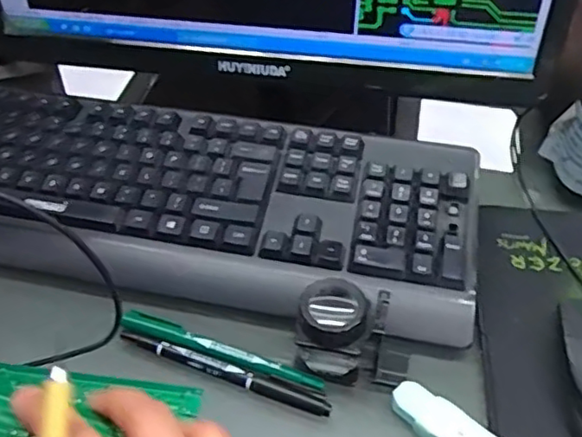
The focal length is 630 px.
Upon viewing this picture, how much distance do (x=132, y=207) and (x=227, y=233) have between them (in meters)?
0.072

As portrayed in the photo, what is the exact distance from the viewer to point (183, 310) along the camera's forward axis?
42.2cm

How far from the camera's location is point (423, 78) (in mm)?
487

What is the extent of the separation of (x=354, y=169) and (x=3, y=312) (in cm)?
27.0

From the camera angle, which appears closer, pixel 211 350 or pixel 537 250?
pixel 211 350

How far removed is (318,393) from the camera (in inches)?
14.70

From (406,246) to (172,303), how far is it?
162 mm

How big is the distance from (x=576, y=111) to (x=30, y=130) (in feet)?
1.360

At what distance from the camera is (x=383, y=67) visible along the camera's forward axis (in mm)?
480

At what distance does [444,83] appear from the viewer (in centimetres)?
48.9

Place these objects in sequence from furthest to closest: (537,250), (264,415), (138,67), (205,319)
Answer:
(138,67) > (537,250) > (205,319) > (264,415)

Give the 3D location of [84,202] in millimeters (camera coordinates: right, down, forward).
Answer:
(-148, -11, 450)

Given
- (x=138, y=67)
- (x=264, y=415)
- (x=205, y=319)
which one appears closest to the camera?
(x=264, y=415)

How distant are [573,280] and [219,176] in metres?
0.263

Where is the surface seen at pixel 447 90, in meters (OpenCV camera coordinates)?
(0.122, -0.100, 0.496)

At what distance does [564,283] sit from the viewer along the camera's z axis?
17.69 inches

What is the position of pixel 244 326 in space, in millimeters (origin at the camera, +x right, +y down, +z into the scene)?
(-31, 71, 415)

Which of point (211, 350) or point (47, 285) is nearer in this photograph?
point (211, 350)

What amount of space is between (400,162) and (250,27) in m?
0.152

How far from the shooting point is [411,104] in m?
0.590

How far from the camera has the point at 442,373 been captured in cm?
39.9

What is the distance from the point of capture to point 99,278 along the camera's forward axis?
43.4 cm
